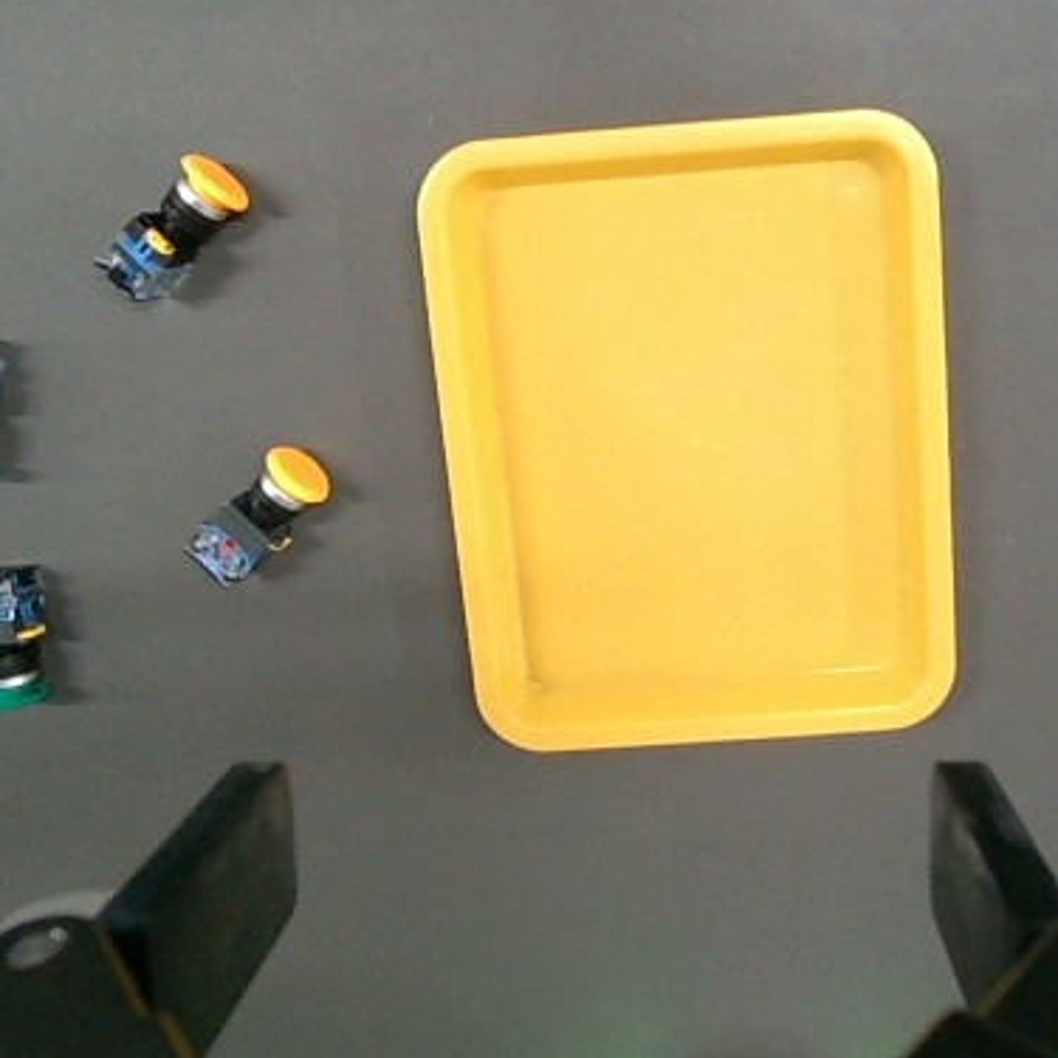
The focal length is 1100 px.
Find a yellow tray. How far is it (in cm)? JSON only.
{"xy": [689, 314], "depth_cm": 59.5}
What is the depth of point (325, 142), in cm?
58.6
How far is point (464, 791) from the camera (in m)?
0.65
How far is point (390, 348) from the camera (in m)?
0.60
